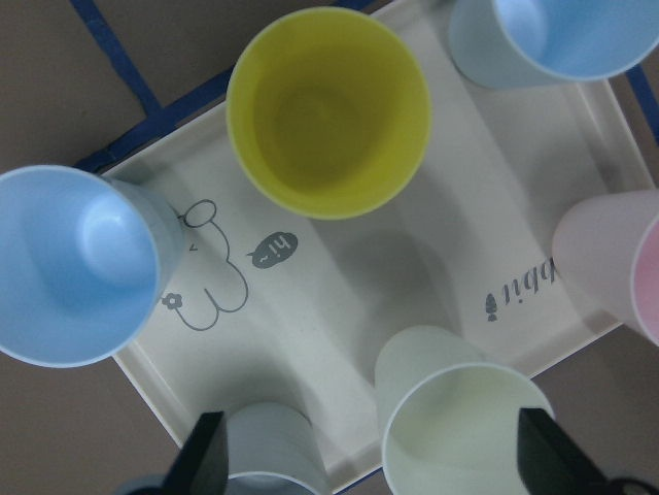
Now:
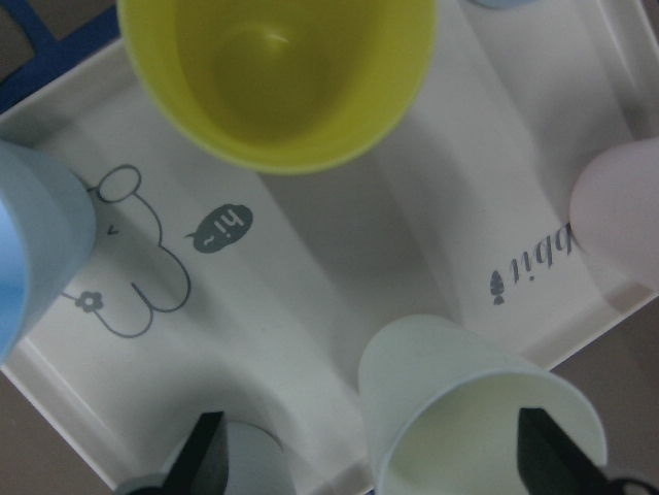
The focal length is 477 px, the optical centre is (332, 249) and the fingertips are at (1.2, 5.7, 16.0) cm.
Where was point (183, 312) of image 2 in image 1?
[241, 313]
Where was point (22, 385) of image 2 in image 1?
[123, 364]
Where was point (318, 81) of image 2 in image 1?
[352, 144]
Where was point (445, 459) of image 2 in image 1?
[438, 439]
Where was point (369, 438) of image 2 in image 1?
[380, 423]
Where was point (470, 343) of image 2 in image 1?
[459, 346]
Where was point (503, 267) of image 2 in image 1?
[496, 291]
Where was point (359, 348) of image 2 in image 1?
[376, 349]
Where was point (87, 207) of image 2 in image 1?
[178, 230]
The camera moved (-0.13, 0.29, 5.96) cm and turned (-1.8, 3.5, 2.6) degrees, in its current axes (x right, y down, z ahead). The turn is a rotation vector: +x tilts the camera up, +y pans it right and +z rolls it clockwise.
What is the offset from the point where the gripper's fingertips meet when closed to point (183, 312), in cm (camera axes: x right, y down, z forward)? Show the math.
Same point in image 1: (241, 313)
Lens distortion: small
Corrected for the turn = (241, 313) rotated by (1.8, -3.5, -2.6) degrees = (214, 303)
Parallax in x = 214 - 183 = 31 px
Pixels from centre = 214 - 332 = -118 px
Depth = (focal length × move right - pixels from centre × move ahead) / parallax = (477 × (-0.13) - (-118) × 5.96) / 31 = (-62.01 - (-703.28)) / 31 = 641.27 / 31 = 20.7 cm
Right of the camera = (x - centre x) × depth / focal length = (183 - 332) × 20.7 / 477 = -6.5 cm
Down from the camera = (y - centre y) × depth / focal length = (312 - 249) × 20.7 / 477 = 2.7 cm
From the fingertips = (right, down, depth) - fingertips = (-6.5, 2.7, 20.7) - (1.2, 5.7, 16.0) = (-7.7, -3.0, 4.7) cm
Between the fingers? no
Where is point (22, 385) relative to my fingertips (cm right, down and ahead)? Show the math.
Same point in image 1: (123, 364)
Lens distortion: small
Corrected for the turn = (123, 364) rotated by (1.8, -3.5, -2.6) degrees = (94, 362)
Parallax in x = 94 - 22 = 72 px
Pixels from centre = 94 - 332 = -238 px
Depth = (focal length × move right - pixels from centre × move ahead) / parallax = (477 × (-0.13) - (-238) × 5.96) / 72 = (-62.01 - (-1418.48)) / 72 = 1356.47 / 72 = 18.8 cm
Right of the camera = (x - centre x) × depth / focal length = (22 - 332) × 18.8 / 477 = -12.2 cm
Down from the camera = (y - centre y) × depth / focal length = (385 - 249) × 18.8 / 477 = 5.4 cm
From the fingertips = (right, down, depth) - fingertips = (-12.2, 5.4, 18.8) - (1.2, 5.7, 16.0) = (-13.4, -0.3, 2.8) cm
Between the fingers? no
